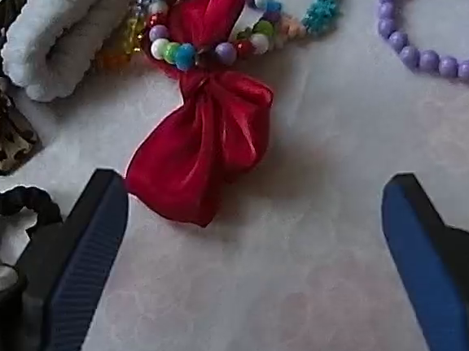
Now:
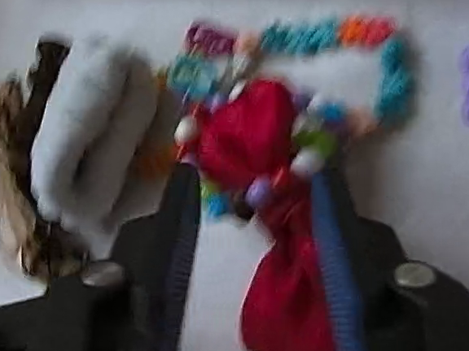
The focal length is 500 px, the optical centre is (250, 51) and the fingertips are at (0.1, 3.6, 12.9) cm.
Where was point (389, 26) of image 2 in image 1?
out of view
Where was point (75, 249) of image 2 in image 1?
[25, 132]
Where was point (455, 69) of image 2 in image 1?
[373, 2]
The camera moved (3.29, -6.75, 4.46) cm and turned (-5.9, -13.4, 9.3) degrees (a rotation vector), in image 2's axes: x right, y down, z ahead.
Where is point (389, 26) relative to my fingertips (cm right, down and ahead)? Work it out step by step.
Same point in image 1: out of view, so can't triangulate
Estimated depth: about 18.4 cm
Right of the camera: about 5.3 cm
Down from the camera: about -0.9 cm
From the fingertips = (right, down, depth) - fingertips = (5.3, -0.9, 18.4) - (0.1, 3.6, 12.9) = (5.2, -4.5, 5.5) cm
Between the fingers? no
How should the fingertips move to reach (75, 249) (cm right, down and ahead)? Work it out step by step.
Same point in image 1: (25, 132)
Lens distortion: too large to triangulate
Estimated depth: about 21.7 cm
Right of the camera: about -8.5 cm
Down from the camera: about 9.6 cm
From the fingertips = (right, down, depth) - fingertips = (-8.5, 9.6, 21.7) - (0.1, 3.6, 12.9) = (-8.6, 6.0, 8.8) cm
Between the fingers? no
